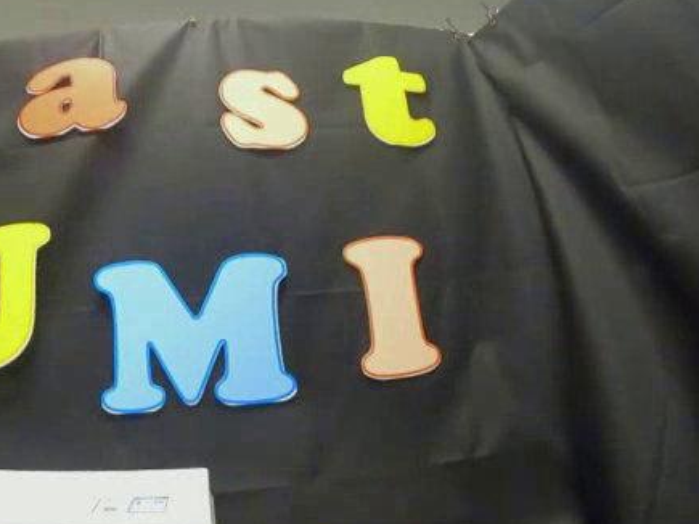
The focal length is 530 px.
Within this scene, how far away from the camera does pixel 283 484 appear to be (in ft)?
2.67

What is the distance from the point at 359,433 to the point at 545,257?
0.56 meters

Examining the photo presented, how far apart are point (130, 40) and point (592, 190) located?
1064 millimetres

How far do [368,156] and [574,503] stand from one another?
907 mm

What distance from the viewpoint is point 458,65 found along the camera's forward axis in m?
1.28

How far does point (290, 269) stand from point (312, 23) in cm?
76.7

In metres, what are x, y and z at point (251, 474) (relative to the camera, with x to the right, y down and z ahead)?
(-0.152, 0.414, 0.803)

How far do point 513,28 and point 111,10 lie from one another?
204.7 cm

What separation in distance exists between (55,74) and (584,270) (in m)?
1.20

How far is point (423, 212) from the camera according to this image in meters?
1.07

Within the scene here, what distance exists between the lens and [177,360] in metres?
0.83

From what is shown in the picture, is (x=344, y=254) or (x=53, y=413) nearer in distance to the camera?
(x=53, y=413)

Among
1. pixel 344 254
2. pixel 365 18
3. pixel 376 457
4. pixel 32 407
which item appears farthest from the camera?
pixel 365 18

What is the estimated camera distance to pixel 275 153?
3.367ft

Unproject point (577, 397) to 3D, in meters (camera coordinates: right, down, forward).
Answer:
(0.477, 0.271, 0.934)

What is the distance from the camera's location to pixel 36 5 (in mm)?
1988

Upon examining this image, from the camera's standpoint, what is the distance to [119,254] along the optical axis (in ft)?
2.83

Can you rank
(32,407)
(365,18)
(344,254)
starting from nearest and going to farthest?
1. (32,407)
2. (344,254)
3. (365,18)

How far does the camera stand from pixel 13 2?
1.90 metres

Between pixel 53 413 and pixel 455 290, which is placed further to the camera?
pixel 455 290

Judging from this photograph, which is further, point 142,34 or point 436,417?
point 142,34

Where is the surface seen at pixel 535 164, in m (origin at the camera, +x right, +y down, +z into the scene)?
(0.434, -0.252, 1.101)

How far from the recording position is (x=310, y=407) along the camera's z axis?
87.6 centimetres
